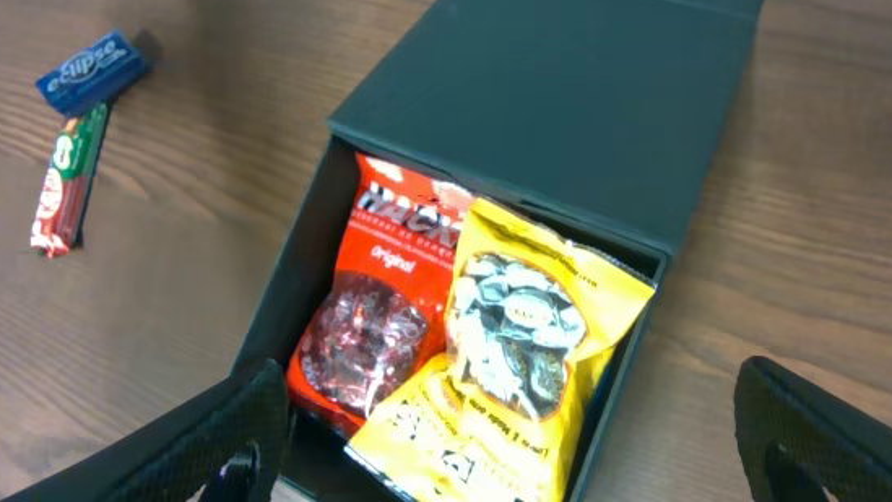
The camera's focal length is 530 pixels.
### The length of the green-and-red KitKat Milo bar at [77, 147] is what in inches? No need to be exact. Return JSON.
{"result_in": 5}

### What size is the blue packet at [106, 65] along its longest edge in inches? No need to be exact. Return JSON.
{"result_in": 3}

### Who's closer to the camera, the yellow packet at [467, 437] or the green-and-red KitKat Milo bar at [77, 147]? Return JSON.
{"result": "yellow packet"}

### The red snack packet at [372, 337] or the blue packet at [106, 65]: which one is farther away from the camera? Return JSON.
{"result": "blue packet"}

